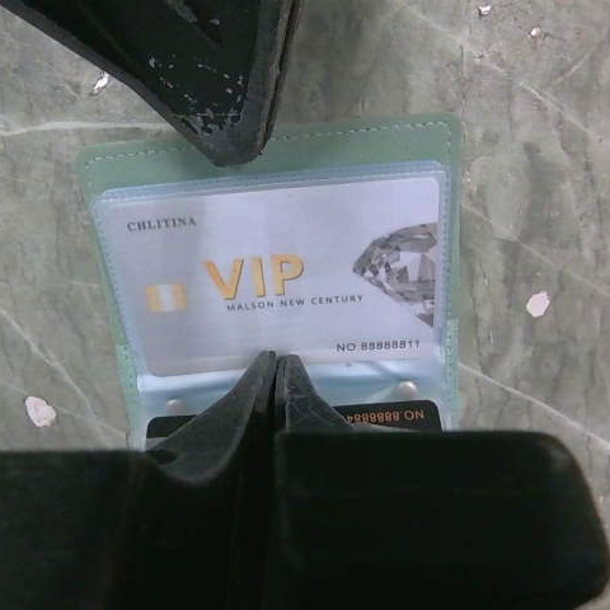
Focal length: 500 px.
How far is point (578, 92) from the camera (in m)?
0.136
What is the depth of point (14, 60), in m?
0.135
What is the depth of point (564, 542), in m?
0.030
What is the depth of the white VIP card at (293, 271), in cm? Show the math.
True size ≈ 9.2 cm
Edge pixels: (114, 284), (441, 261)
Size in pixels = √((441 − 114)² + (284 − 261)²) = 328 px
Distance from the camera = focal length × true size ÷ size in pixels = 500 × 9.2 ÷ 328 = 14.0 cm
